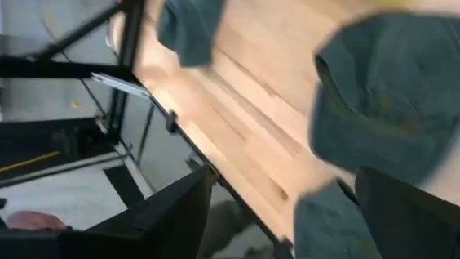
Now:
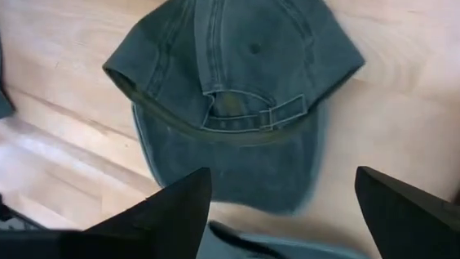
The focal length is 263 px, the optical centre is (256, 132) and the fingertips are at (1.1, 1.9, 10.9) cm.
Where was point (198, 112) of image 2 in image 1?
[356, 99]
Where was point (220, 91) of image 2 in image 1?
[379, 89]
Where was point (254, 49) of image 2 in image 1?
[420, 67]
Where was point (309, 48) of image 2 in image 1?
out of view
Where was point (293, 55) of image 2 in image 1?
[452, 78]
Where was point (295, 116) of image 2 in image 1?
[436, 124]
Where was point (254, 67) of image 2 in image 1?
[415, 79]
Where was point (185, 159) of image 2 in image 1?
[333, 132]
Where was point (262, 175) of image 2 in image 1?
[387, 160]
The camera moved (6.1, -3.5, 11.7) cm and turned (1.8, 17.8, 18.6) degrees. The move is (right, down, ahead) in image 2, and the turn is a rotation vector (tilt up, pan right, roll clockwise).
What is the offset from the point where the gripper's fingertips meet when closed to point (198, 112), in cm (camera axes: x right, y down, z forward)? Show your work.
In image 1: (356, 99)
Lens distortion: small
Corrected for the turn = (356, 99) rotated by (-1.8, -17.8, -18.6) degrees = (258, 93)
Parallax in x = 258 - 198 = 60 px
Pixels from centre = 258 - 256 = 2 px
Depth = (focal length * move right - pixels from centre * move ahead) / parallax = (263 * 6.1 - 2 * 11.7) / 60 = (1604.3 - 23.4) / 60 = 1580.9 / 60 = 26.3 cm
Right of the camera = (x - centre x) * depth / focal length = (198 - 256) * 26.3 / 263 = -5.8 cm
Down from the camera = (y - centre y) * depth / focal length = (112 - 132) * 26.3 / 263 = -2.0 cm
Offset = (right, down, depth) - fingertips = (-5.8, -2.0, 26.3) - (1.1, 1.9, 10.9) = (-6.9, -3.9, 15.4) cm
Between the fingers? no
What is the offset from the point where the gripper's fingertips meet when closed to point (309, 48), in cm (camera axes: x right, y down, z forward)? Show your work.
In image 1: out of view, so can't triangulate
Depth by eye: about 21.0 cm
Right of the camera = (x - centre x) * depth / focal length = (309 - 256) * 21.0 / 263 = 4.2 cm
Down from the camera = (y - centre y) * depth / focal length = (48 - 132) * 21.0 / 263 = -6.7 cm
Offset = (right, down, depth) - fingertips = (4.2, -6.7, 21.0) - (1.1, 1.9, 10.9) = (3.1, -8.6, 10.1) cm
Between the fingers? no
